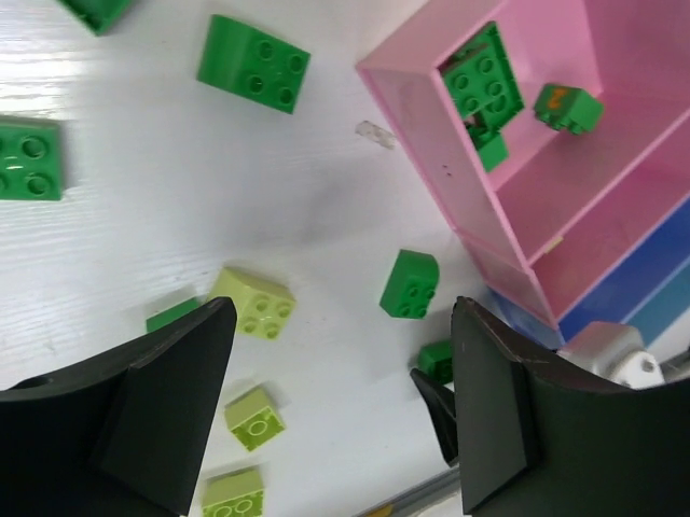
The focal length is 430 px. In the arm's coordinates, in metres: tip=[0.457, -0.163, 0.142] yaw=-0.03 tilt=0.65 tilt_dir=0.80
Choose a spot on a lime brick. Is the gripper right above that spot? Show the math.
Lime brick: pixel (264, 304)
Spot straight below the gripper: (241, 215)
Offset right in the picture ≈ 0.006 m
Offset up in the picture ≈ -0.052 m
Picture right, in the arm's axes = (cos(yaw), sin(yaw)) = (cos(-0.03), sin(-0.03)) = (1.000, -0.030)
Picture up, in the arm's axes = (-sin(yaw), cos(yaw)) = (0.030, 1.000)
Move = offset right × picture right + offset up × picture up = 0.006 × (1.000, -0.030) + (-0.052) × (0.030, 1.000) = (0.004, -0.052) m
Goal = tip + move = (0.457, -0.163) + (0.004, -0.052) = (0.461, -0.215) m
Length of the move = √(0.004² + (-0.052)²) = 0.052 m
Lined up (within 0.02 m)? 0.052 ≥ 0.02, so no
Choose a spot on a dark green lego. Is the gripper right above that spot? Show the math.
Dark green lego: pixel (248, 64)
Spot straight below the gripper: (241, 215)
Offset right in the picture ≈ 0.005 m
Offset up in the picture ≈ 0.081 m
Picture right, in the arm's axes = (cos(yaw), sin(yaw)) = (cos(-0.03), sin(-0.03)) = (1.000, -0.030)
Picture up, in the arm's axes = (-sin(yaw), cos(yaw)) = (0.030, 1.000)
Move = offset right × picture right + offset up × picture up = 0.005 × (1.000, -0.030) + 0.081 × (0.030, 1.000) = (0.007, 0.081) m
Goal = tip + move = (0.457, -0.163) + (0.007, 0.081) = (0.464, -0.082) m
Length of the move = √(0.007² + 0.081²) = 0.081 m
Lined up (within 0.02 m)? 0.081 ≥ 0.02, so no
